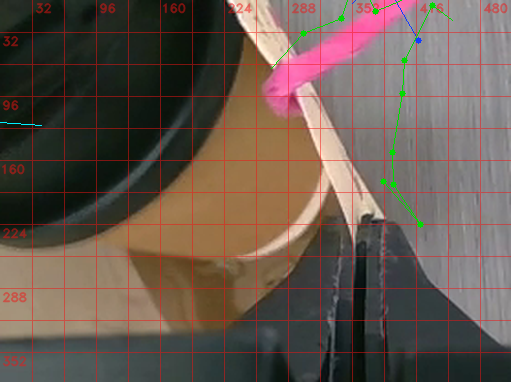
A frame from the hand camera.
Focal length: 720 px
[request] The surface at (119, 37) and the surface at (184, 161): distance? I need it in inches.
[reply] 1.1in
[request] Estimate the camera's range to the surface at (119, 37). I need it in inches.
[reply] 5.6in
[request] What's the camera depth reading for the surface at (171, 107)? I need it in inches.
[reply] 6.0in
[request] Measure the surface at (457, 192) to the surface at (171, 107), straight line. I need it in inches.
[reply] 10.2in
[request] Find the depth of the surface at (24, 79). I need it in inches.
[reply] 6.3in
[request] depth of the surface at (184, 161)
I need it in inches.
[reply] 6.0in
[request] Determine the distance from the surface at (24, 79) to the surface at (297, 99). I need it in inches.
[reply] 2.5in
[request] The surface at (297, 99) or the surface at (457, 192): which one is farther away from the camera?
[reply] the surface at (457, 192)
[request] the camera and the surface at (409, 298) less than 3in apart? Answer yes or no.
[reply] no
